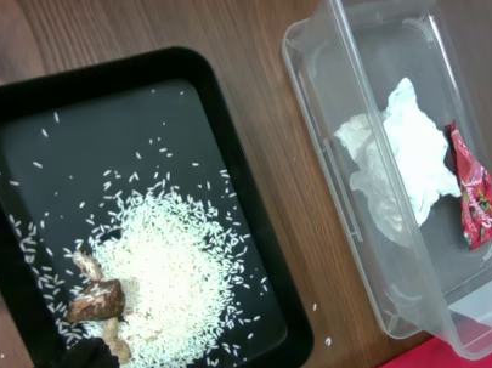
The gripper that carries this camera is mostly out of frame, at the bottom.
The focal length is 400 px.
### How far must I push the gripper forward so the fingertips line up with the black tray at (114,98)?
0.254 metres.

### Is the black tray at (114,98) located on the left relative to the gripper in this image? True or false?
True.

